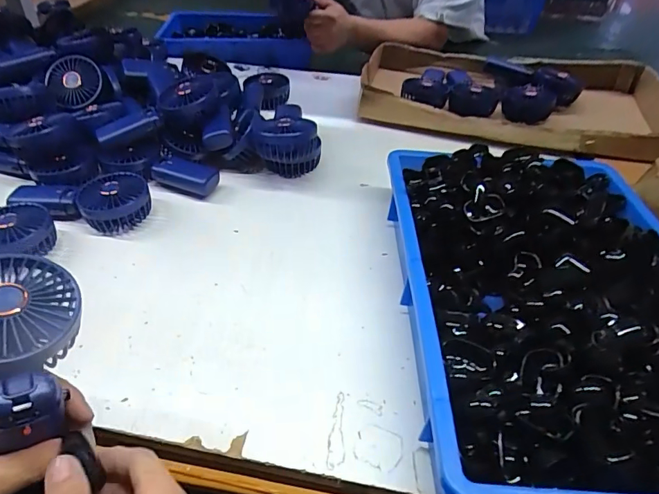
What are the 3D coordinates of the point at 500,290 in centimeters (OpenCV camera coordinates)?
(18.9, 4.8, 52.0)

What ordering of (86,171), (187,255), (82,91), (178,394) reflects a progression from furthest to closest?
(82,91) > (86,171) > (187,255) > (178,394)

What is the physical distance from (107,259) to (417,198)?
14.71 inches

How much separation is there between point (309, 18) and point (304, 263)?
686 millimetres

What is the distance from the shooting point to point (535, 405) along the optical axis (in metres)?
0.343

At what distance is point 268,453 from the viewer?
1.212 ft

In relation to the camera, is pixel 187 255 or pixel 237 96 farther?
pixel 237 96

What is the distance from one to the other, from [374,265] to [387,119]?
386mm

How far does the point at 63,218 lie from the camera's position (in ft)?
1.859

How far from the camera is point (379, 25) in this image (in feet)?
3.619

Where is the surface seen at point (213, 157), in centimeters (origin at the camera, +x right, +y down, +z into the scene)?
(-17.4, -13.4, 66.2)

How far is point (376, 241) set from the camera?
1.931 feet

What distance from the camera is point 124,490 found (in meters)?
0.291

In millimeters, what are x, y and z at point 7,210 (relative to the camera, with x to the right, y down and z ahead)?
(-379, -43, 503)

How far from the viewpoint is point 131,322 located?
45.4 cm

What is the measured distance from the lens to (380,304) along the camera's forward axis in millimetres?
507

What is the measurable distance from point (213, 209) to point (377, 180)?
0.822ft

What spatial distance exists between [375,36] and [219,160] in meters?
0.650

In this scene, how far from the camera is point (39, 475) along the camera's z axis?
26.8cm

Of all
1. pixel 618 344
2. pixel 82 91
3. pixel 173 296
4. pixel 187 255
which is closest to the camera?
pixel 618 344

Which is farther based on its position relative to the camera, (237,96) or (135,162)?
(237,96)

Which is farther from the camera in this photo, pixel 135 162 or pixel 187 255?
pixel 135 162

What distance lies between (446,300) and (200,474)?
0.282m
